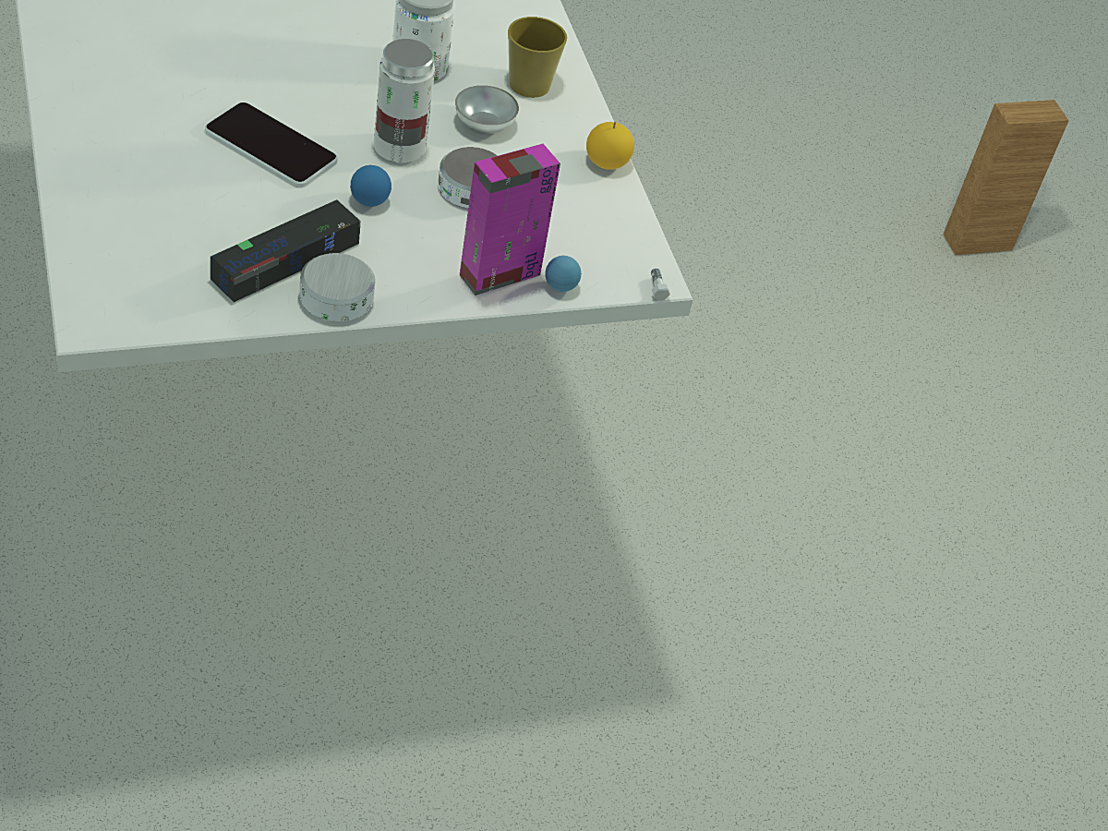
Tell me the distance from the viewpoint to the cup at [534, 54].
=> 7.6 feet
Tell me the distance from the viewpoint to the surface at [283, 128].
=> 7.4 feet
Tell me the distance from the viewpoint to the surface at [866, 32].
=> 12.8 feet
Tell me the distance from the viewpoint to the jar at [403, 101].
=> 7.1 feet
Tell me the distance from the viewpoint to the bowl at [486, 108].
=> 7.7 feet
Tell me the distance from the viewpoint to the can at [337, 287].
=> 6.7 feet
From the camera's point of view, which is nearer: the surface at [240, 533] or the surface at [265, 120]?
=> The surface at [265, 120]
